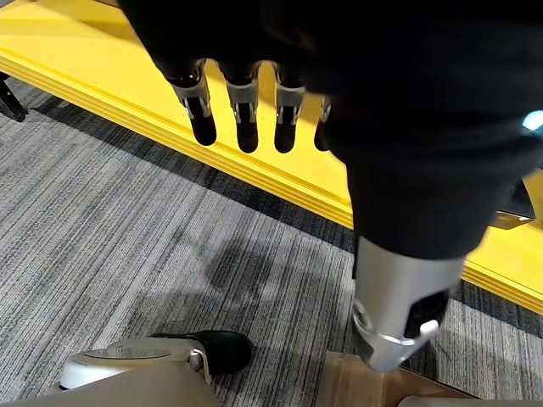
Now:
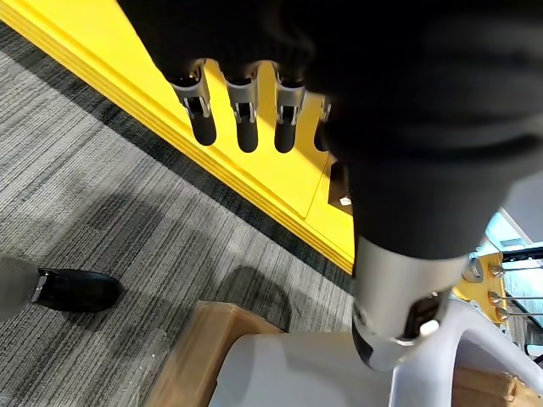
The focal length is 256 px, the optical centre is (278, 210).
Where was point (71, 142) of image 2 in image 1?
[185, 211]
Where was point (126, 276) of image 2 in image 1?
[253, 331]
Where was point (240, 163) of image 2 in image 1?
hidden
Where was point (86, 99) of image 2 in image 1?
[189, 171]
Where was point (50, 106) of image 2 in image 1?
[165, 184]
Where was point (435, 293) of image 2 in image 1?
on the gripper
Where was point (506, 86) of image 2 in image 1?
on the gripper
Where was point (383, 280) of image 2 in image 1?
on the gripper
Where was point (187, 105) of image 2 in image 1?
on the gripper
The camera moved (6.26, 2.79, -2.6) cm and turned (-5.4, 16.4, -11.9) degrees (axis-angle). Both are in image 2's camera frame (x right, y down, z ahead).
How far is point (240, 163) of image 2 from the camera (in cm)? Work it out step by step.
Same point in image 1: hidden, so can't triangulate
Estimated depth ≈ 36.7 cm
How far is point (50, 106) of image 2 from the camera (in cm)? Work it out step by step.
Same point in image 1: (165, 184)
Lens distortion: small
With the camera's turn undone = (165, 184) rotated by (5.4, -16.4, 11.9) degrees = (71, 115)
Shift in x = 71 - 50 = 21 px
Pixels from centre = 71 - 278 = -207 px
Depth = (focal length × move right - pixels from centre × move ahead) / shift = (256 × 6.26 - (-207) × (-2.6)) / 21 = (1602.56 - 538.2) / 21 = 1064.36 / 21 = 50.7 cm
